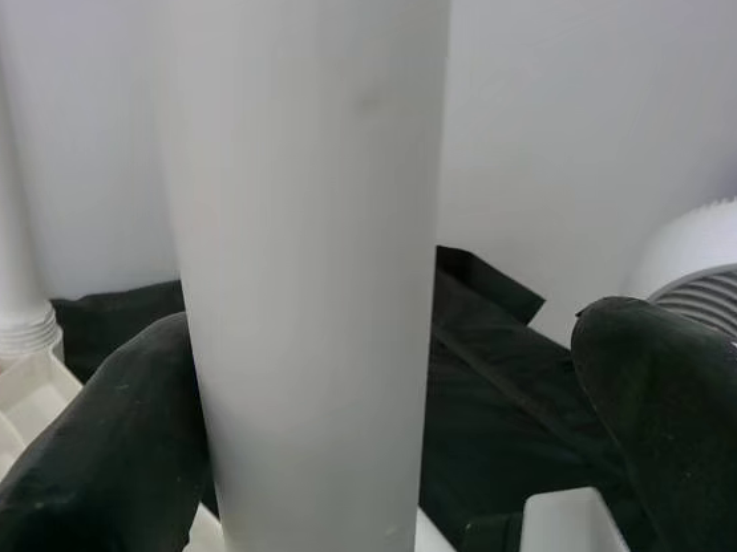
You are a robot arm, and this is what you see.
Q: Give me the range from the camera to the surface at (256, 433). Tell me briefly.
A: Approximately 7.2 centimetres.
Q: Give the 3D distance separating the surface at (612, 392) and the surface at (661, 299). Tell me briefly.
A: Somewhere around 49.5 centimetres.
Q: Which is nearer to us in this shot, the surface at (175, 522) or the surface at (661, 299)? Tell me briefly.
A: the surface at (175, 522)
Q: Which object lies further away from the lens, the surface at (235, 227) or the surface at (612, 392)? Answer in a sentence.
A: It would be the surface at (612, 392).
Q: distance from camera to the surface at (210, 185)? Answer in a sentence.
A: It's 6.2 centimetres away.
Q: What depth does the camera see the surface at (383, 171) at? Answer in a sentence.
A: It's 6.0 centimetres away.
